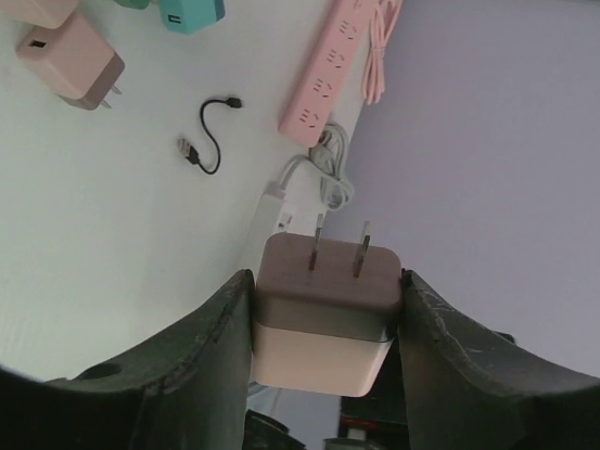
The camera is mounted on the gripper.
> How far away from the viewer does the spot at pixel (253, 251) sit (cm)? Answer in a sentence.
Relative to the camera, the spot at pixel (253, 251) sits at a depth of 57.9 centimeters.
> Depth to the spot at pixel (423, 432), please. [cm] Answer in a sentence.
Seen from the camera, the spot at pixel (423, 432) lies at a depth of 9.9 centimeters.
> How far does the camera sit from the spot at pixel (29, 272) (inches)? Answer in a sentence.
The distance from the camera to the spot at pixel (29, 272) is 13.0 inches.
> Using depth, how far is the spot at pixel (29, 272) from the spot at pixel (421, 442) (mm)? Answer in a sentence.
distance from the spot at pixel (29, 272) to the spot at pixel (421, 442) is roughly 310 millimeters
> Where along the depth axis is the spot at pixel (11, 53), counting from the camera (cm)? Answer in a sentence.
In camera coordinates, the spot at pixel (11, 53) has a depth of 27.3 centimeters.
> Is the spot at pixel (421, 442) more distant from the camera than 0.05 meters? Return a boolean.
true
